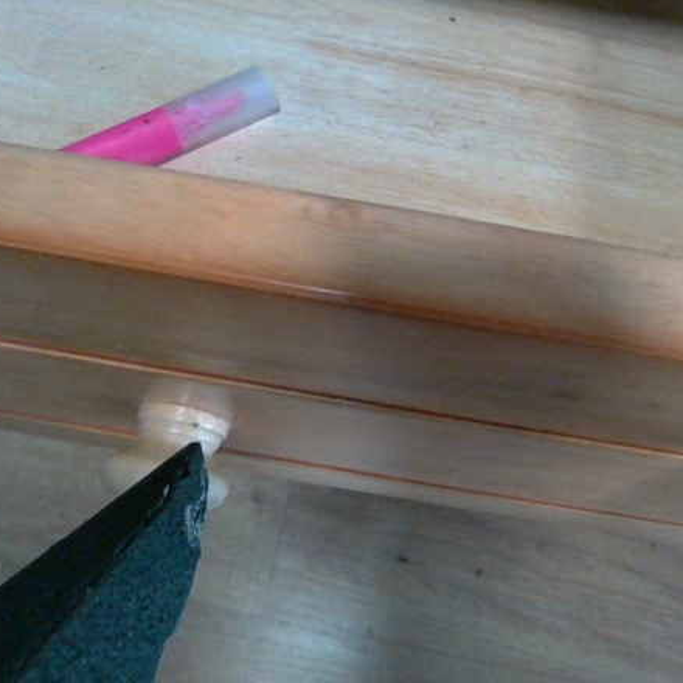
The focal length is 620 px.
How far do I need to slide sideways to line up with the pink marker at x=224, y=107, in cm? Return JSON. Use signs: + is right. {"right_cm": -6.3}
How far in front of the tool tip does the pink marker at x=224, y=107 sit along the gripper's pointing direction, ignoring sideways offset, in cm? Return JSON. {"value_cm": 12.4}
